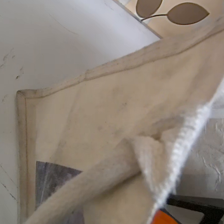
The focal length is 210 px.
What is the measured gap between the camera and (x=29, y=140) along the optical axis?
301 mm

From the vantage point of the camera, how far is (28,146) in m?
0.30

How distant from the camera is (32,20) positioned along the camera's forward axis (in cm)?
37.8

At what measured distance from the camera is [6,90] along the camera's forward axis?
31.1cm

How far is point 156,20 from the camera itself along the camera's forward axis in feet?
2.12

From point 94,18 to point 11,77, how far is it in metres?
0.24

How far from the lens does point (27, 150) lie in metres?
0.30

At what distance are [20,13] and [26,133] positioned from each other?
19.0 cm

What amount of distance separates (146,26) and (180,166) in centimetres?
63.3

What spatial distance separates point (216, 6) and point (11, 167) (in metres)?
0.62

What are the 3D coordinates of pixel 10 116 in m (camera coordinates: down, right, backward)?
(0.007, -0.146, -0.303)

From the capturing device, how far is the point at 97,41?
1.541ft

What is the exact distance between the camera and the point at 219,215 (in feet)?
0.62

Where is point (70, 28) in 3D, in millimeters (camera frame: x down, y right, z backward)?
(-147, -81, -430)

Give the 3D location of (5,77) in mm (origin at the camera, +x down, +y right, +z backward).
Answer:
(-45, -156, -316)

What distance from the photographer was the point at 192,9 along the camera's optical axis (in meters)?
0.61
